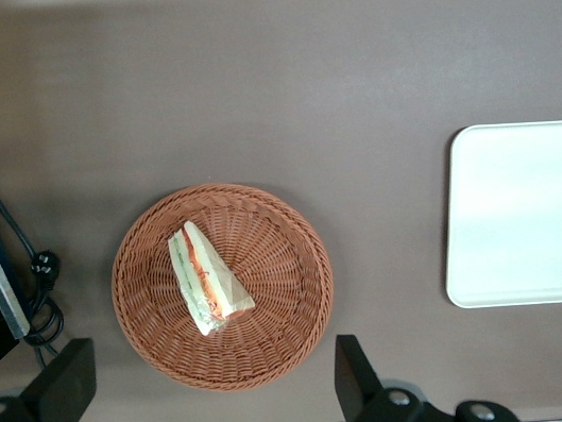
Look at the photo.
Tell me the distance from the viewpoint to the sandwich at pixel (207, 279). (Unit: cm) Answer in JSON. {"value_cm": 49.7}
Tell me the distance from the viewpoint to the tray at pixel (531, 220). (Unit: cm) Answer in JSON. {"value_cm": 59.6}
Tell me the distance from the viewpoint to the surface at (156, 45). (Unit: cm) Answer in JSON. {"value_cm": 52.7}
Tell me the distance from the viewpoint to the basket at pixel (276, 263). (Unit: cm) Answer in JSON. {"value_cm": 58.3}
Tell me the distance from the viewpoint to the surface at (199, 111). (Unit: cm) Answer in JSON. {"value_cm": 54.7}
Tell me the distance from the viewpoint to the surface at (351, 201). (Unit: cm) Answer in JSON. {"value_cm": 58.2}
